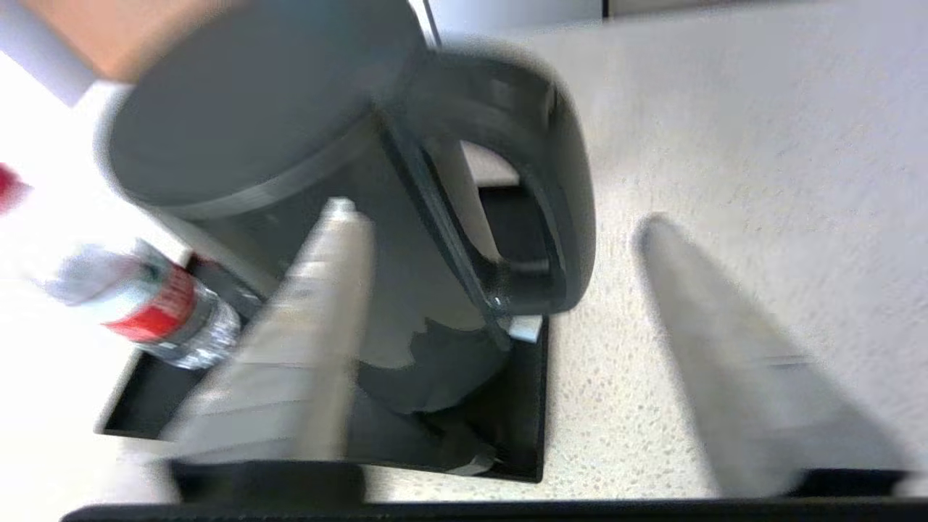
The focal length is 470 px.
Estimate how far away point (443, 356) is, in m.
0.258
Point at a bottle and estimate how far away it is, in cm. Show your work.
Position in the image: (98, 269)
Edge pixels: (84, 313), (127, 237)
Apparent size = sqrt((127 - 84)^2 + (313 - 237)^2) = 87 px
Physical size ≈ 5.6 cm
Distance = focal length * physical size / apparent size = 470 * 5.6 / 87 = 30.3 cm
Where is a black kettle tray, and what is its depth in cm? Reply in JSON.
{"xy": [501, 412], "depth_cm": 30.3}
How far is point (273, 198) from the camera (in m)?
0.145
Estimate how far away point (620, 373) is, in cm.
29.9
